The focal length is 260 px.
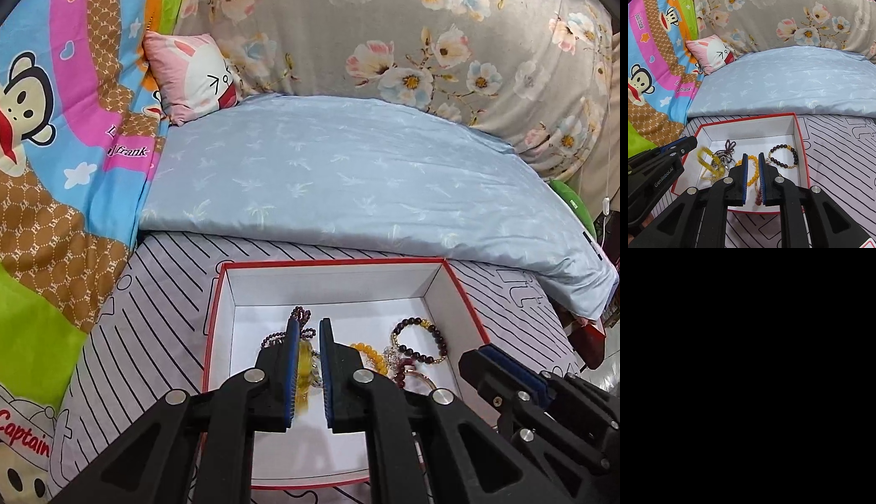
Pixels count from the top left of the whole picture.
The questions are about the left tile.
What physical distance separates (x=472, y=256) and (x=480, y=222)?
8.9 centimetres

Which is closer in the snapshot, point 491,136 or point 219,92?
point 219,92

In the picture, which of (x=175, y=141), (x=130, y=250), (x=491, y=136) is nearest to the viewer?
(x=130, y=250)

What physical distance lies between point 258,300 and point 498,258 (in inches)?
14.07

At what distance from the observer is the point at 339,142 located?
559mm

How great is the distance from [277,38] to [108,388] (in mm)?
1064

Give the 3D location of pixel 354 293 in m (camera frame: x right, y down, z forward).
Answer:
(0.047, 0.043, 0.265)

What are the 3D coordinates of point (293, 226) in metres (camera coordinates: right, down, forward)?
(-0.020, -0.032, 0.321)

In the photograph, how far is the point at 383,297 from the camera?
0.28m

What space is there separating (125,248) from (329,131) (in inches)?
21.17

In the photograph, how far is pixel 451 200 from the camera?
413mm

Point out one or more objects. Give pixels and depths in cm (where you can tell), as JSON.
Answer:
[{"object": "red box", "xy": [458, 291], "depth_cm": 22.5}, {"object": "cartoon monkey blanket", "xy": [34, 154]}, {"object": "yellow bead bracelet", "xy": [303, 363]}, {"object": "light blue pillow", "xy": [350, 175], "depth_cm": 43.4}, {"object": "pink bunny cushion", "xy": [195, 77], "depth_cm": 60.0}]

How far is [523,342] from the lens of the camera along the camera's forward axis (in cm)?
23.5

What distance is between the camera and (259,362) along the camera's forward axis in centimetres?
8.8

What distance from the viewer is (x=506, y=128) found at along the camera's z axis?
2.545 feet

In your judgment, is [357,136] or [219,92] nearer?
[357,136]

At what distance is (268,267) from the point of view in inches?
9.07

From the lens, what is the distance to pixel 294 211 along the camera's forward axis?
340 millimetres
